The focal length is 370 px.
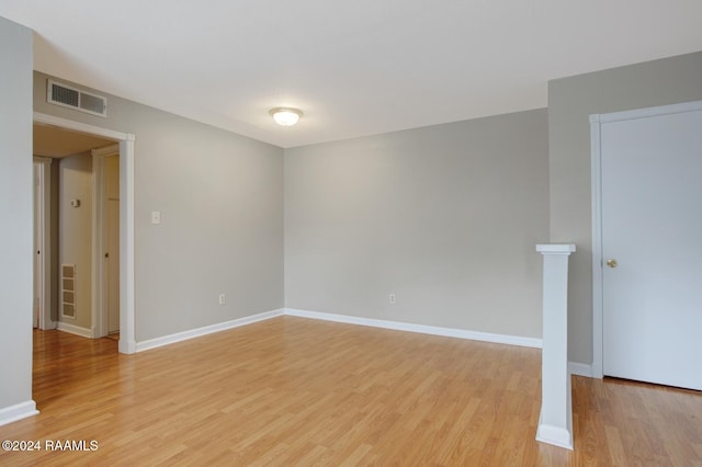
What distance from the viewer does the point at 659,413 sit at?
245 cm

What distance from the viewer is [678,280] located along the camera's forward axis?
9.27 feet

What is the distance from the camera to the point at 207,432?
7.22ft

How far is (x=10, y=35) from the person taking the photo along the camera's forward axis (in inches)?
92.7

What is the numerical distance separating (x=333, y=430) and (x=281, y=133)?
12.3 ft

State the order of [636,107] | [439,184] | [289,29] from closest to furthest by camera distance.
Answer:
[289,29] < [636,107] < [439,184]

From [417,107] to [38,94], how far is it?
339 centimetres

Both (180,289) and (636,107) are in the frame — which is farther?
(180,289)

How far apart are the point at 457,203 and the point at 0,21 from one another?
411 cm

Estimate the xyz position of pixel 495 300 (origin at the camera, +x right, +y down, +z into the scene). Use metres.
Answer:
(1.60, 0.75, 4.09)

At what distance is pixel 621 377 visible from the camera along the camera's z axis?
9.91 ft

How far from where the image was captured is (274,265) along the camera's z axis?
18.2 ft

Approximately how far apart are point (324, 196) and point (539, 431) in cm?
395

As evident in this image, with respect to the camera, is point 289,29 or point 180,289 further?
point 180,289

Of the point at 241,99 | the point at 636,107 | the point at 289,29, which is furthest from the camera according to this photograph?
the point at 241,99

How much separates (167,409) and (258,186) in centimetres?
333

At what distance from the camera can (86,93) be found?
3.36 metres

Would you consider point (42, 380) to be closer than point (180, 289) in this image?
Yes

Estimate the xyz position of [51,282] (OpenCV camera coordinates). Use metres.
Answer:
(-3.95, 0.64, 4.85)

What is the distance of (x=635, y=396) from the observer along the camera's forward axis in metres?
2.72

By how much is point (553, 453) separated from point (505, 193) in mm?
2701

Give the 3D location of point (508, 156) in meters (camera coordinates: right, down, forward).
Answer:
(1.73, -0.85, 4.04)

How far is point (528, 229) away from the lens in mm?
3934
